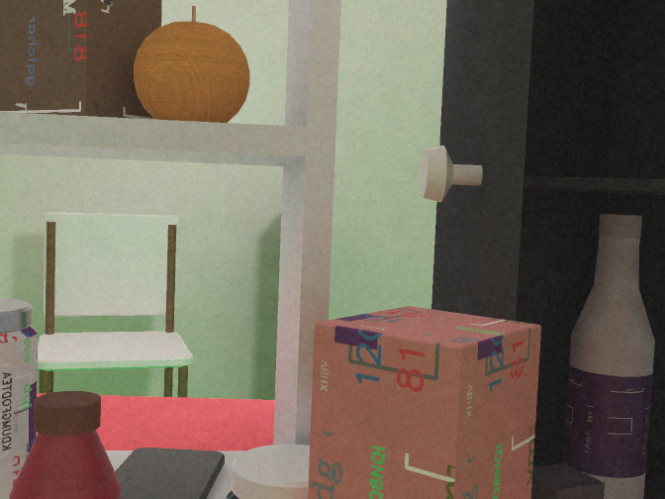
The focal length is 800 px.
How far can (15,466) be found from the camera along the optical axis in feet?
1.801

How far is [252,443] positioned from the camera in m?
0.774

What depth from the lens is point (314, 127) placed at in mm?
432

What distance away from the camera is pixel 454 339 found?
295 millimetres

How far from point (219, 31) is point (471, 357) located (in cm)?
28.3

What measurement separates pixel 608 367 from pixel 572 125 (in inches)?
8.88

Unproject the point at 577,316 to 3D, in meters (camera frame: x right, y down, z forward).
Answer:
(0.229, 0.062, 0.745)

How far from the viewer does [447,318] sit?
34.3cm

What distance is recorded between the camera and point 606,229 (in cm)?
59.0

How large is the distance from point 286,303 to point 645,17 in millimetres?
462

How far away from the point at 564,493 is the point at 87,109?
403 mm

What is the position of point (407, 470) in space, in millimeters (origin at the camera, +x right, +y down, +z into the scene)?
(28, 82, 295)

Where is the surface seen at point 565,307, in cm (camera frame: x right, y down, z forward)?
(20.9, 5.2, 71.6)

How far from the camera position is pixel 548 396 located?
0.698 meters

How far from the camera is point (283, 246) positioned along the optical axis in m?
0.636

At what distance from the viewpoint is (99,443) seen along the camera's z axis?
1.240 feet
